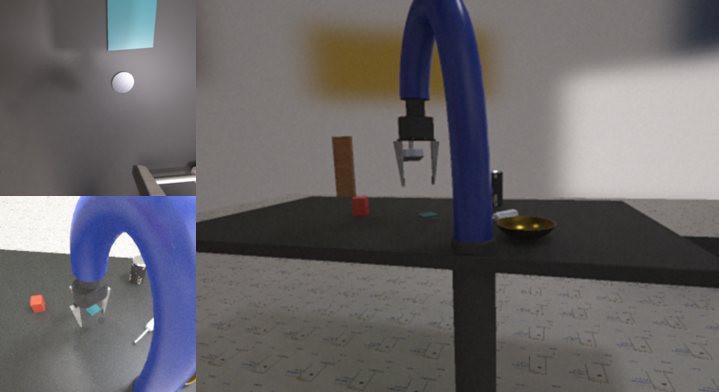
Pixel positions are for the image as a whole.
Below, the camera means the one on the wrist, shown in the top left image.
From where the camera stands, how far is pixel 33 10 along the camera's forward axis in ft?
0.464

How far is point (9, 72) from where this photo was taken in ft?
0.526

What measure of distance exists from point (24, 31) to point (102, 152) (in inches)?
7.10

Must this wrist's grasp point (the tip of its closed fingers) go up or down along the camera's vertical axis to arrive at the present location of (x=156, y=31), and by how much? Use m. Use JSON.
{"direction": "up", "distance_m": 0.110}

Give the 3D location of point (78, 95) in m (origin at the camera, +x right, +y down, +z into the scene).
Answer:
(-0.024, -0.003, 0.177)

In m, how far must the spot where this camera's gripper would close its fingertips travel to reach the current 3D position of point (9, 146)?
0.156

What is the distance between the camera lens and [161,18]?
155mm

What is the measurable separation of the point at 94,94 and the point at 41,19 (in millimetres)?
98

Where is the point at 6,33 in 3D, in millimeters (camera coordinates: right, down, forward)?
(-95, -67, 146)

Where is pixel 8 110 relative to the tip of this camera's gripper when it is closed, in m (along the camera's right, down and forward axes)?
(-0.095, -0.025, 0.093)

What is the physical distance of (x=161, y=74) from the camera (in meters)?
0.176

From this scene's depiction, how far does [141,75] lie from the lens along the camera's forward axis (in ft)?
0.573

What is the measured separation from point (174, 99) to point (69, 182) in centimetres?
19.4

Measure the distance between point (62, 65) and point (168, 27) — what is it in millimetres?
117

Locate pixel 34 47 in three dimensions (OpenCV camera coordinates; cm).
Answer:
(-6.8, -5.5, 15.4)

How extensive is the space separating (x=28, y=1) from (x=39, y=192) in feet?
0.871

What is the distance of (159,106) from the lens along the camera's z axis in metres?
0.191

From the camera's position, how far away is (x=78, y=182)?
22.9 centimetres

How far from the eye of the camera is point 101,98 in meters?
0.181

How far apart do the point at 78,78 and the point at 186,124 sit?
154 mm

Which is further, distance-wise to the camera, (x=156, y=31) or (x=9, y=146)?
(x=9, y=146)

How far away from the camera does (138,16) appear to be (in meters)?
0.150
